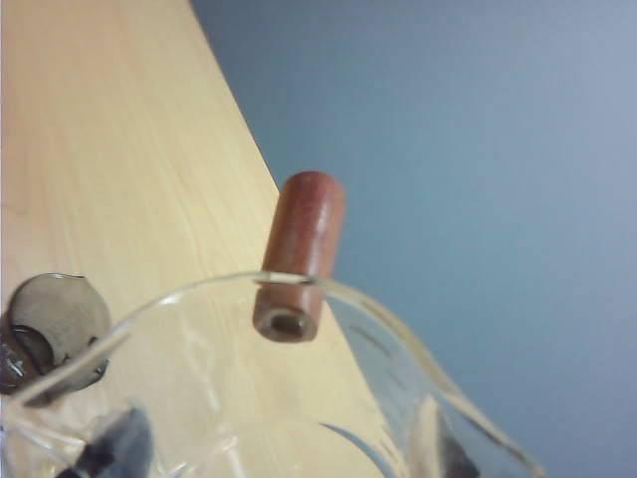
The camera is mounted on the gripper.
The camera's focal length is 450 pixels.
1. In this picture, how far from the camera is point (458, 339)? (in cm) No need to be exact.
56 centimetres
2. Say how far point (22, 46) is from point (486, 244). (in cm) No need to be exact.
53 centimetres
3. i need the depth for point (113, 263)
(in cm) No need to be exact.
39 centimetres
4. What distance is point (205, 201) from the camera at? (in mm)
533 millimetres
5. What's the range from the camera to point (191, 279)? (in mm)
451 millimetres
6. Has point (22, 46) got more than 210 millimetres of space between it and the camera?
yes
